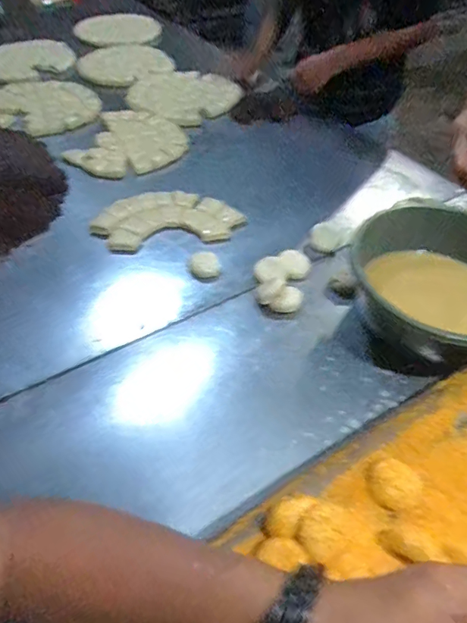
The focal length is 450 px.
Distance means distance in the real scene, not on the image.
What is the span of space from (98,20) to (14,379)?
3.932 feet

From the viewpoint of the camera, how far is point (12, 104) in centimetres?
122.4

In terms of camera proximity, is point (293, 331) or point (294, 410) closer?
point (294, 410)

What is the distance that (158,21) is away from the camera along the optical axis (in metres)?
1.657

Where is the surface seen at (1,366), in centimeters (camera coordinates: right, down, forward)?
(-36.3, 8.6, 70.4)

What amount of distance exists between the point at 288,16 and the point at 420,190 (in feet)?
2.626

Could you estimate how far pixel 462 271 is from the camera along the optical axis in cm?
70.8

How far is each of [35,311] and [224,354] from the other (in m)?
0.346

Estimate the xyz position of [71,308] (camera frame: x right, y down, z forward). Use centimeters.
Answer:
(-28.7, -0.5, 79.6)

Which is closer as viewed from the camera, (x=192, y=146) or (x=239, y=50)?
(x=192, y=146)

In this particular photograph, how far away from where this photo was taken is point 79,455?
61.7 centimetres

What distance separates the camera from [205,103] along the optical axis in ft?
4.698

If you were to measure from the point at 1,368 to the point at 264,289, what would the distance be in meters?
0.445

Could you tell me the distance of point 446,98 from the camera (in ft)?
4.149

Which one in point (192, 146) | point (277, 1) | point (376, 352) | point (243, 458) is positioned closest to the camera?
point (243, 458)

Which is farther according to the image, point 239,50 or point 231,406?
point 239,50

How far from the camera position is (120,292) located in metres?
0.812

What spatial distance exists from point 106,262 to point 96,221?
8.9 centimetres

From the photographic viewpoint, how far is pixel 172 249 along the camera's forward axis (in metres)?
0.879

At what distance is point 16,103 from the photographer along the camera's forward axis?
1231 millimetres

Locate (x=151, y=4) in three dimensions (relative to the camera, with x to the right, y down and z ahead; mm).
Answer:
(-310, -1155, 1692)

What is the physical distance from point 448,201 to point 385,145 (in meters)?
0.421

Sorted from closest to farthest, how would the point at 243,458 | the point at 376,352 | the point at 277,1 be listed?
the point at 243,458, the point at 376,352, the point at 277,1
